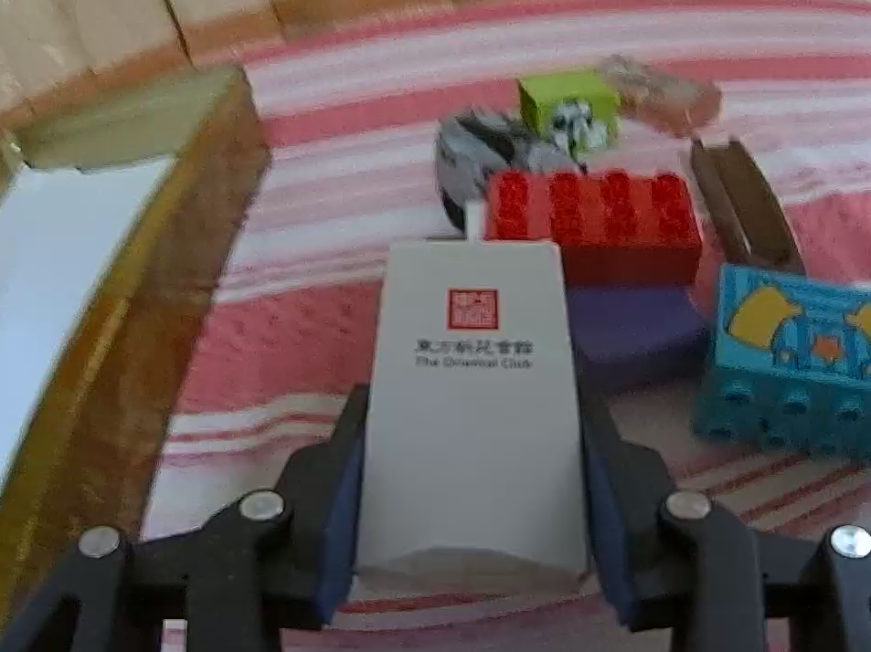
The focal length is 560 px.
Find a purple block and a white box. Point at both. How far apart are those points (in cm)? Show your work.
Purple block: at (635, 337), depth ≈ 14.8 cm
White box: at (472, 440), depth ≈ 9.9 cm
Gap across the image ≈ 4.6 cm
Depth gap = 14.8 - 9.9 = 4.9 cm
Distance = √(gap across the image² + depth gap²) = √(4.6² + 4.9²) = 6.7 cm
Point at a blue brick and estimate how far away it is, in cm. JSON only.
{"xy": [812, 366], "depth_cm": 11.9}
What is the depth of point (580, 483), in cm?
9.4
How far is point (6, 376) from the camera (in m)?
0.167
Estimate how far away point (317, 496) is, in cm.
8.1
